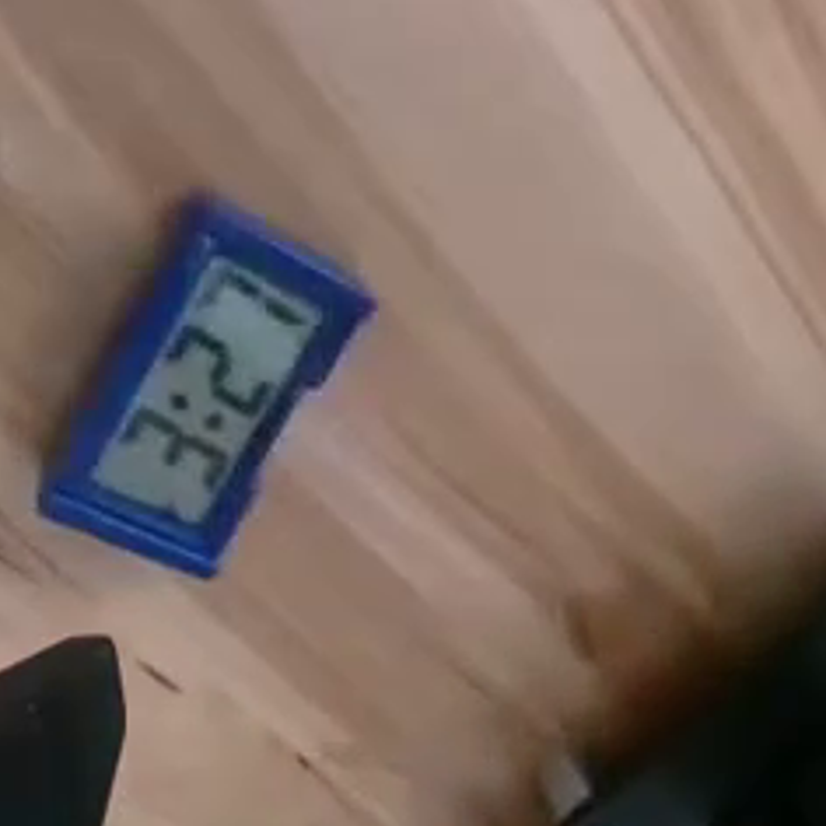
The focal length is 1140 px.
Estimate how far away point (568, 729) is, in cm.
28.1
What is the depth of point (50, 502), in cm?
21.2
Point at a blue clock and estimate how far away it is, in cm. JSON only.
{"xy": [250, 309], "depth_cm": 21.0}
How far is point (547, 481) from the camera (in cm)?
25.1
